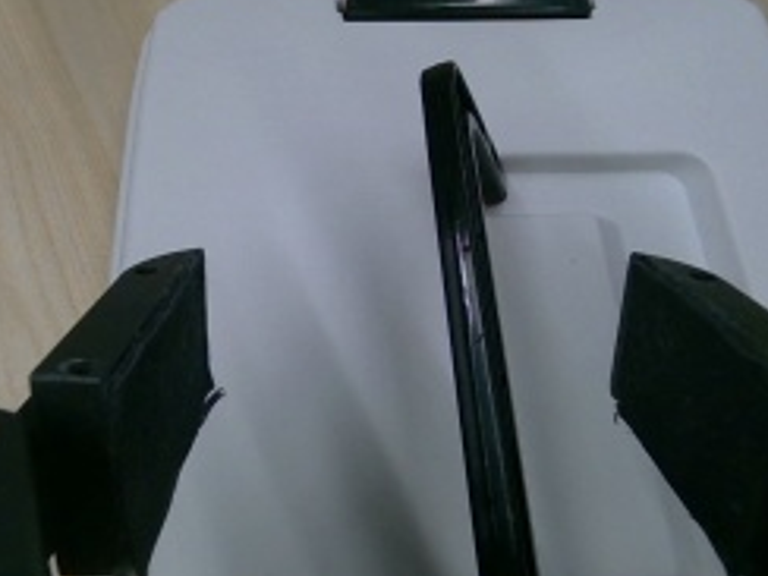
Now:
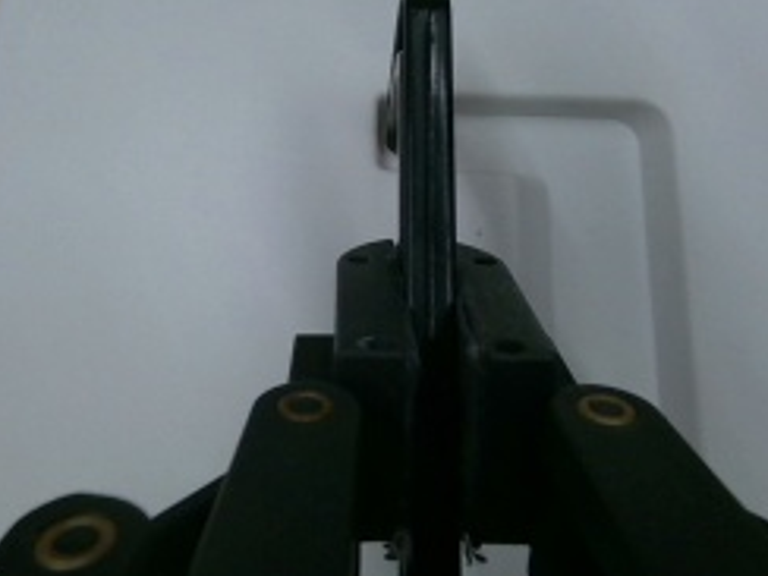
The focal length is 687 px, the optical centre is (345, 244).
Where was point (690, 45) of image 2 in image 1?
[713, 110]
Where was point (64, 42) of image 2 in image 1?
[199, 128]
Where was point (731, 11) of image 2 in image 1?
[739, 83]
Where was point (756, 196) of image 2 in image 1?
out of view
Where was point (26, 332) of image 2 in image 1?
hidden
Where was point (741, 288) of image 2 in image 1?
out of view
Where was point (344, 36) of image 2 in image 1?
hidden
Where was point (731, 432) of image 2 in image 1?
out of view
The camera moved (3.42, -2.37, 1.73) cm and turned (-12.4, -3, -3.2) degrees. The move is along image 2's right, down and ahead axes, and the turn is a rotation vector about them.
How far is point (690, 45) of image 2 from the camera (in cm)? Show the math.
Same point in image 1: (713, 110)
Lens distortion: small
Corrected for the turn = (713, 110) rotated by (12.4, 3, 3.2) degrees = (800, -36)
Shift in x = 800 − 690 = 110 px
Pixels from centre = 800 − 345 = 455 px
Depth = (focal length × move right − pixels from centre × move ahead) ÷ shift = (687 × 3.42 − 455 × 1.73) ÷ 110 = (2349.54 − 787.15) ÷ 110 = 1562.39 ÷ 110 = 14.2 cm
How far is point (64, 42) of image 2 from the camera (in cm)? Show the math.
Same point in image 1: (199, 128)
Lens distortion: small
Corrected for the turn = (199, 128) rotated by (12.4, 3, 3.2) degrees = (240, -39)
Shift in x = 240 − 64 = 176 px
Pixels from centre = 240 − 345 = -105 px
Depth = (focal length × move right − pixels from centre × move ahead) ÷ shift = (687 × 3.42 − (-105) × 1.73) ÷ 176 = (2349.54 − (-181.65)) ÷ 176 = 2531.19 ÷ 176 = 14.4 cm
